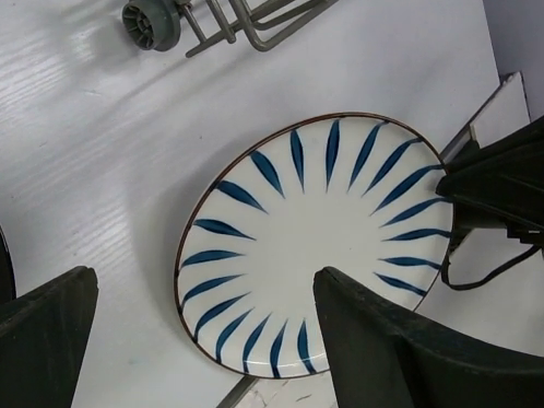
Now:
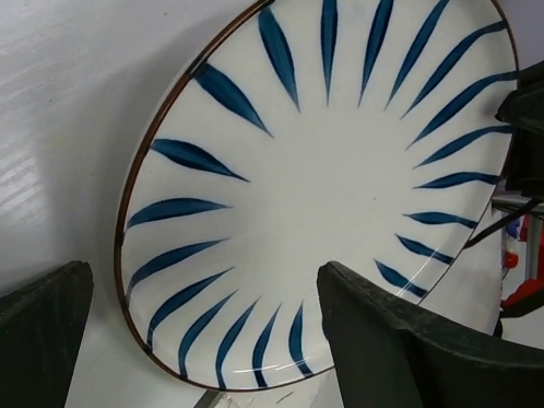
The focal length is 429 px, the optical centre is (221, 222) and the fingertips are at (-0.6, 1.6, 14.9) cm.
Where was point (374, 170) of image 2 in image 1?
[343, 230]
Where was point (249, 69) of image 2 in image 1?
[249, 179]
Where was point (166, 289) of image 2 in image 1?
[206, 304]
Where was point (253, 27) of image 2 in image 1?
[249, 160]
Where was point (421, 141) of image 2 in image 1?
[382, 209]
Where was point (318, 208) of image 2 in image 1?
[304, 255]
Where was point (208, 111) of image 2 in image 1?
[226, 202]
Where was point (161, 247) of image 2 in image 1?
[201, 279]
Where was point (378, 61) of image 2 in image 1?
[336, 166]
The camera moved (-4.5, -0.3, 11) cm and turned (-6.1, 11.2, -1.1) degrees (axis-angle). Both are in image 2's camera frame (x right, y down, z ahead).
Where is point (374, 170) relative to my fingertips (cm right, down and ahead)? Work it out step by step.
Same point in image 1: (343, 230)
Lens distortion: small
Corrected for the turn = (343, 230) rotated by (6.1, -11.2, 1.1) degrees = (257, 186)
Disparity in x = 257 − 374 = -117 px
Pixels from centre = 257 − 221 = 36 px
Depth = (focal length × move right − pixels from centre × move ahead) / disparity = (429 × (-4.5) − 36 × 11) / (-117) = (-1930.5 − 396) / (-117) = -2326.5 / (-117) = 19.9 cm
Right of the camera = (x − centre x) × depth / focal length = (374 − 221) × 19.9 / 429 = 7.1 cm
Down from the camera = (y − centre y) × depth / focal length = (170 − 222) × 19.9 / 429 = -2.4 cm
From the fingertips = (right, down, depth) − fingertips = (7.1, -2.4, 19.9) − (-0.6, 1.6, 14.9) = (7.7, -4.0, 5.0) cm
Would closing now pinch that exact spot? no
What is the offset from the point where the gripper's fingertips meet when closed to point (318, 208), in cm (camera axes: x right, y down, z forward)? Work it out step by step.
Same point in image 1: (304, 255)
Lens distortion: small
Corrected for the turn = (304, 255) rotated by (6.1, -11.2, 1.1) degrees = (219, 210)
Disparity in x = 219 − 318 = -99 px
Pixels from centre = 219 − 221 = -2 px
Depth = (focal length × move right − pixels from centre × move ahead) / disparity = (429 × (-4.5) − (-2) × 11) / (-99) = (-1930.5 − (-22)) / (-99) = -1908.5 / (-99) = 19.3 cm
Right of the camera = (x − centre x) × depth / focal length = (318 − 221) × 19.3 / 429 = 4.4 cm
Down from the camera = (y − centre y) × depth / focal length = (208 − 222) × 19.3 / 429 = -0.6 cm
From the fingertips = (right, down, depth) − fingertips = (4.4, -0.6, 19.3) − (-0.6, 1.6, 14.9) = (5.0, -2.2, 4.4) cm
Would closing now pinch that exact spot? no
